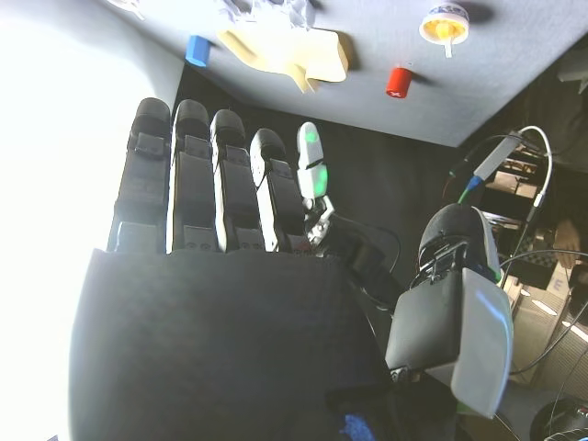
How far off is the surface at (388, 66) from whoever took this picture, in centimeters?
40.8 centimeters.
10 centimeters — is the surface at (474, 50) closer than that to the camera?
No.
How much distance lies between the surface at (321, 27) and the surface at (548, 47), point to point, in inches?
9.3 inches.
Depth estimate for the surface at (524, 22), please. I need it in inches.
10.3 inches.
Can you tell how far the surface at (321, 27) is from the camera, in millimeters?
353 millimeters.
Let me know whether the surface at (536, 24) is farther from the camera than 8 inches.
Yes.
